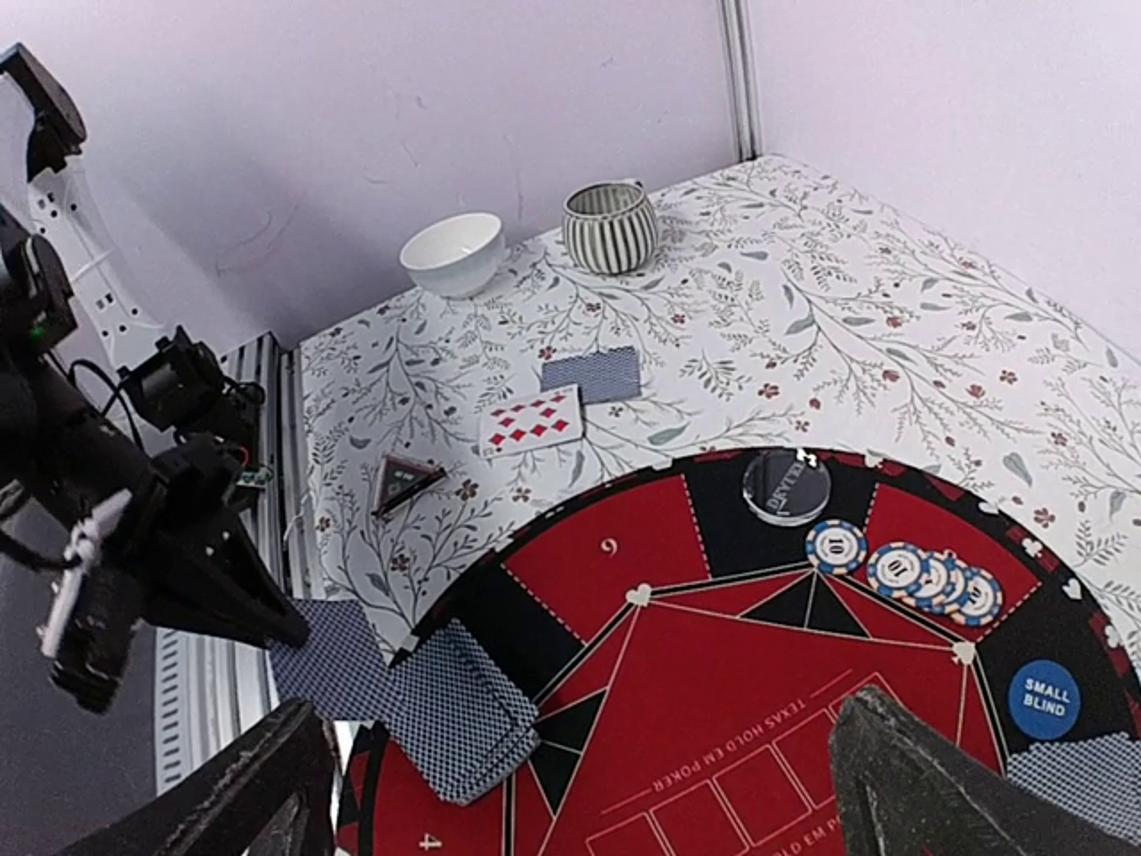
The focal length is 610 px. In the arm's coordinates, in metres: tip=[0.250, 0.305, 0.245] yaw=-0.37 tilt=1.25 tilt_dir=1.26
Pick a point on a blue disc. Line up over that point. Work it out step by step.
Blue disc: at (1043, 696)
Spot straight below the gripper: (676, 853)
Error right in the image ≈ 0.218 m
Error up in the image ≈ 0.036 m
Image right, in the arm's axes = (cos(yaw), sin(yaw)) = (cos(-0.37), sin(-0.37)) = (0.932, -0.362)
Image up, in the arm's axes = (-sin(yaw), cos(yaw)) = (0.362, 0.932)
Move = error right * image right + error up * image up = 0.218 * (0.932, -0.362) + 0.036 * (0.362, 0.932) = (0.216, -0.045) m
Target = tip + move = (0.250, 0.305) + (0.216, -0.045) = (0.466, 0.260) m
Distance to move = sqrt(0.216^2 + (-0.045)^2) = 0.221 m
Lined up to begin with (within 0.02 m)? 0.221 >= 0.02, so no
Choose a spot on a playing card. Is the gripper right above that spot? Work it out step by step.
Playing card: at (528, 423)
Spot straight below the gripper: (676, 853)
Error right in the image ≈ -0.083 m
Error up in the image ≈ 0.326 m
Image right, in the arm's axes = (cos(yaw), sin(yaw)) = (cos(-0.37), sin(-0.37)) = (0.932, -0.362)
Image up, in the arm's axes = (-sin(yaw), cos(yaw)) = (0.362, 0.932)
Move = error right * image right + error up * image up = -0.083 * (0.932, -0.362) + 0.326 * (0.362, 0.932) = (0.041, 0.334) m
Target = tip + move = (0.250, 0.305) + (0.041, 0.334) = (0.291, 0.639) m
Distance to move = sqrt(0.041^2 + 0.334^2) = 0.337 m
Lined up (within 0.02 m)? 0.337 >= 0.02, so no
